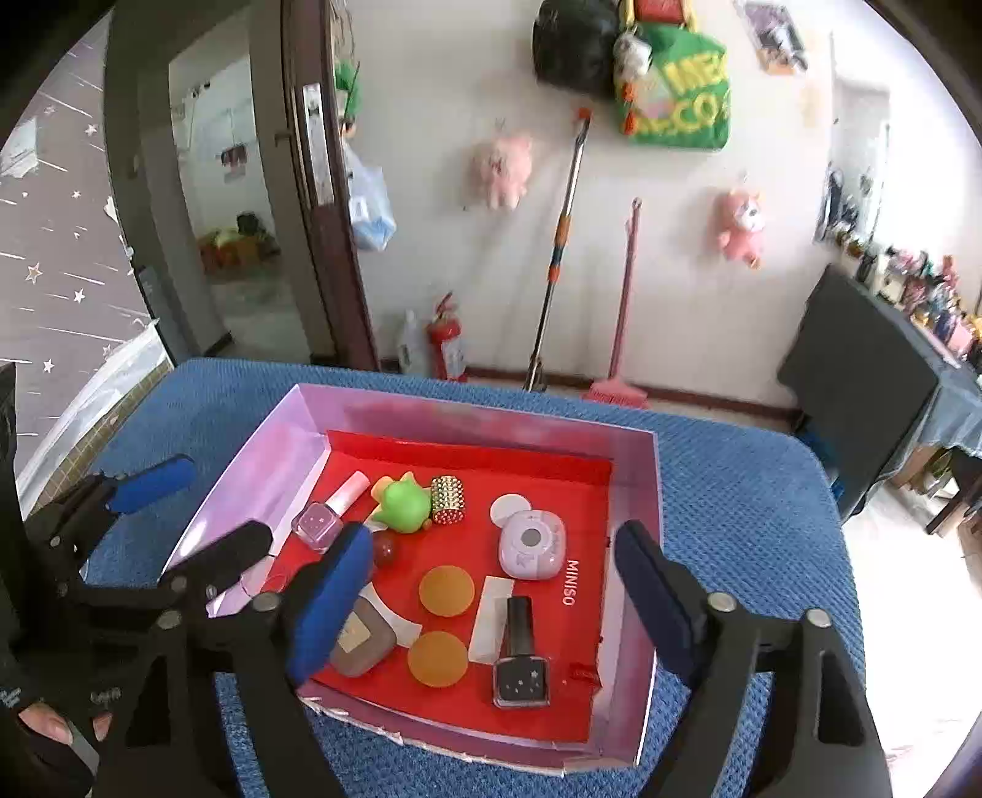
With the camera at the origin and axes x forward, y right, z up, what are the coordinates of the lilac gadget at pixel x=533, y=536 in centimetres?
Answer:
[24.9, 2.9, -7.5]
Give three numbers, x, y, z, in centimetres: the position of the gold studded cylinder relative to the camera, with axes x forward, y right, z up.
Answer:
[28.3, -3.3, -4.8]
